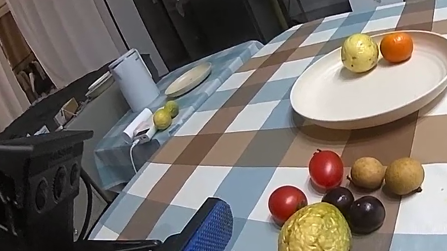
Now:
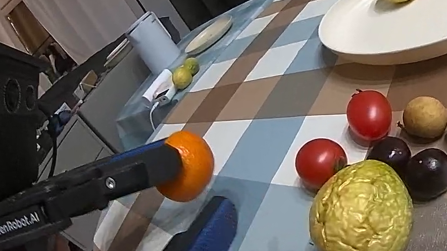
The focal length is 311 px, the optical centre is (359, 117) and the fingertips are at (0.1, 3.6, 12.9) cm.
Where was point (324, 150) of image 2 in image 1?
[290, 194]
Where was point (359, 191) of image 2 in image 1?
[313, 221]
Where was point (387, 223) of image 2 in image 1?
[331, 244]
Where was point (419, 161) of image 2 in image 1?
[358, 204]
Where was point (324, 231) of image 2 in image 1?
[288, 248]
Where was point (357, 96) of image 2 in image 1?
[317, 155]
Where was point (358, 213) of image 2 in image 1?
[311, 236]
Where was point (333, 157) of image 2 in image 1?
[297, 200]
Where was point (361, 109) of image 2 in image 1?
[319, 165]
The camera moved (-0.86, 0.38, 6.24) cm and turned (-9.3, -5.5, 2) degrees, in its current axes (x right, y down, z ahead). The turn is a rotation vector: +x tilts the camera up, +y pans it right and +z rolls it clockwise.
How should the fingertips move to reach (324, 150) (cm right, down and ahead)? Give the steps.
Match in image 1: (290, 194)
Lens distortion: small
Corrected for the turn = (290, 194) rotated by (9.3, 5.5, -2) degrees = (324, 143)
Shift in y = 143 - 150 = -7 px, too small to triangulate
Depth by eye ≈ 17.9 cm
Right of the camera = (x - centre x) × depth / focal length = (324 - 359) × 17.9 / 311 = -2.0 cm
Down from the camera = (y - centre y) × depth / focal length = (150 - 117) × 17.9 / 311 = 1.9 cm
Offset = (right, down, depth) - fingertips = (-2.0, 1.9, 17.9) - (0.1, 3.6, 12.9) = (-2.1, -1.7, 5.0) cm
Would the fingertips close on that exact spot? no
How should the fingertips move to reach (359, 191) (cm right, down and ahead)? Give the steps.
Match in image 1: (313, 221)
Lens distortion: too large to triangulate
Depth by eye ≈ 12.2 cm
Right of the camera = (x - centre x) × depth / focal length = (359 - 359) × 12.2 / 311 = 0.0 cm
Down from the camera = (y - centre y) × depth / focal length = (191 - 117) × 12.2 / 311 = 2.9 cm
Offset = (right, down, depth) - fingertips = (0.0, 2.9, 12.2) - (0.1, 3.6, 12.9) = (-0.1, -0.7, -0.7) cm
Would the fingertips close on that exact spot? yes
